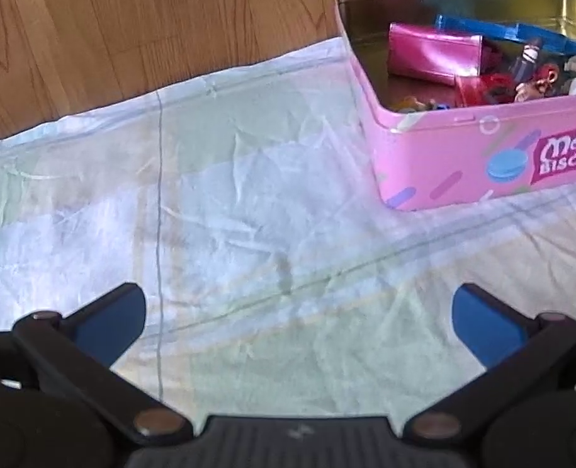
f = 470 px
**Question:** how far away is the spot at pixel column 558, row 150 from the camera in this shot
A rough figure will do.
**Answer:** About 26 cm

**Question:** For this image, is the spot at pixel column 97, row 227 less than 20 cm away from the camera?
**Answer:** Nope

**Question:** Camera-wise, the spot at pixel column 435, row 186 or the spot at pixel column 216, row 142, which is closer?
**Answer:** The spot at pixel column 435, row 186

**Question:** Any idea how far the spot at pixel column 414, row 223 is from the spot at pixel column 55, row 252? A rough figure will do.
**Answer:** About 25 cm

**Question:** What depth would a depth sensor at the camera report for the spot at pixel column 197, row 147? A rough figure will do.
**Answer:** About 40 cm

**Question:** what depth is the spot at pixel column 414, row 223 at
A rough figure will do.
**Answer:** About 28 cm

